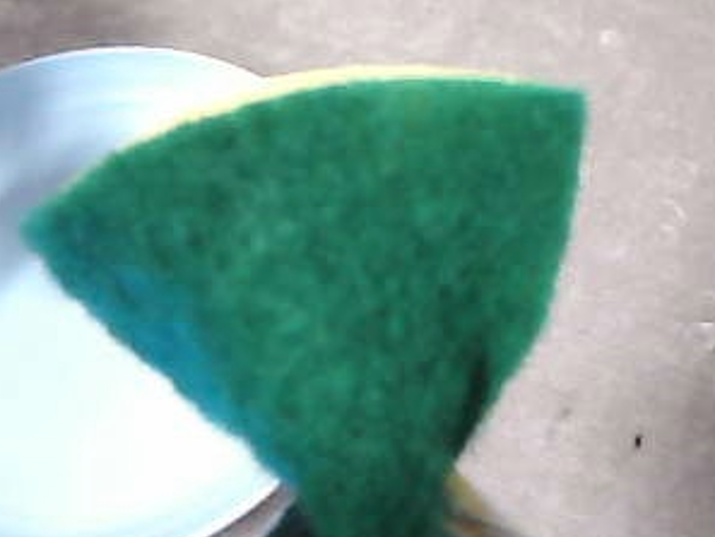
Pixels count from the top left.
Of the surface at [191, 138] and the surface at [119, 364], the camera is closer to the surface at [191, 138].
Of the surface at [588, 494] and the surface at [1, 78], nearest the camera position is the surface at [588, 494].
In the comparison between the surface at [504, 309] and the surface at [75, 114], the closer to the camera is the surface at [504, 309].
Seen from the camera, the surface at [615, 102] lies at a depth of 40.5 centimetres.
